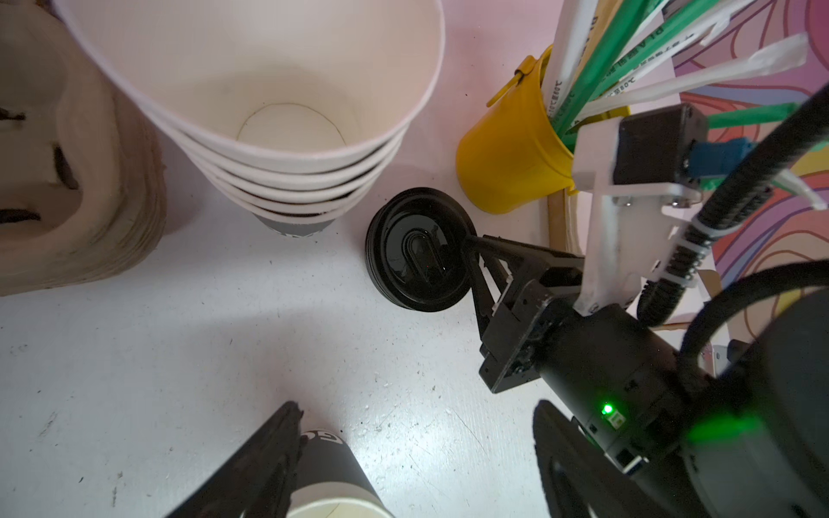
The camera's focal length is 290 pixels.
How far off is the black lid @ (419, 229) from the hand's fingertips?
159 mm
